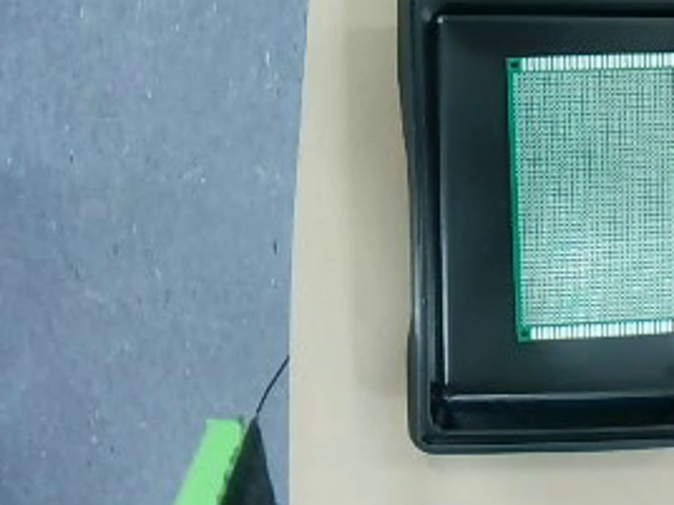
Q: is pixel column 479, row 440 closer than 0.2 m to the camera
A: No.
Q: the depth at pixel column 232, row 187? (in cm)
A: I'd say 129 cm.
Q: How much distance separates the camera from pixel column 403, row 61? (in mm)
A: 327 mm, roughly.
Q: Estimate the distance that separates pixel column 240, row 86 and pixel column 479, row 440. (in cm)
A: It's about 96 cm.
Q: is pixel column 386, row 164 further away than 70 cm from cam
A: No.
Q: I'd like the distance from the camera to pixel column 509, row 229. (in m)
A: Around 0.37 m.
